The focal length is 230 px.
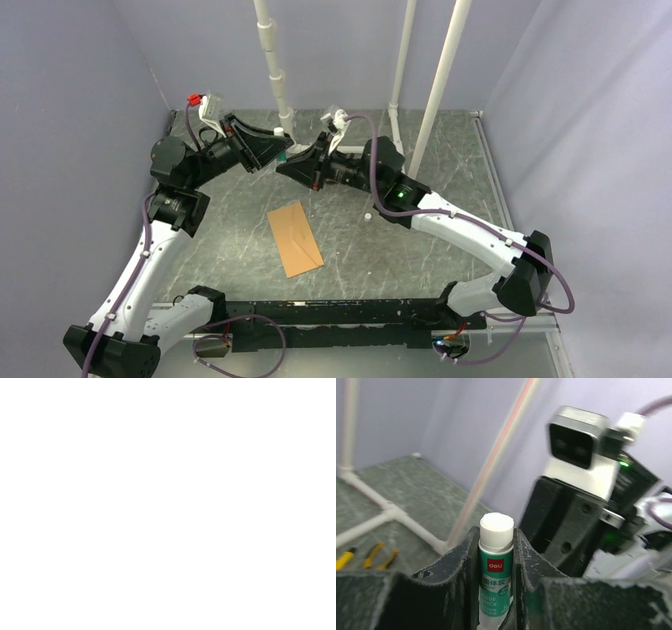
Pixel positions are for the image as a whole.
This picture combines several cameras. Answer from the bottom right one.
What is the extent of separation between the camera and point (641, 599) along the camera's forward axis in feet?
0.109

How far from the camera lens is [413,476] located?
0.840m

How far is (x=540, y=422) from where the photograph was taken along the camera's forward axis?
75.8 cm

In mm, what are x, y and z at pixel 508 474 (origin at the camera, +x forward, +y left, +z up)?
(876, -20, 114)

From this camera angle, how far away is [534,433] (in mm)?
779

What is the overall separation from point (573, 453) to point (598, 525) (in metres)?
0.066

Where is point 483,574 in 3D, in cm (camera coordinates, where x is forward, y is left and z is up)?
(7.6, 0.7, -2.4)

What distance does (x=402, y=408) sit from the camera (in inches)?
29.61

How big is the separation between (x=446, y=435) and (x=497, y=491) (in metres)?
0.302

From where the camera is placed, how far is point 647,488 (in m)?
0.225

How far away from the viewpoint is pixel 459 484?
0.980 meters

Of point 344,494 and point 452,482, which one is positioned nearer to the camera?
point 344,494

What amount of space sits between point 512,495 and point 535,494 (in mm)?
719

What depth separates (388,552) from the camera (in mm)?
573

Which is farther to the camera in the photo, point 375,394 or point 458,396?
point 458,396

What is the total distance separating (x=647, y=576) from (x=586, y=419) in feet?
2.769

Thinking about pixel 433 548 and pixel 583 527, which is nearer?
pixel 583 527
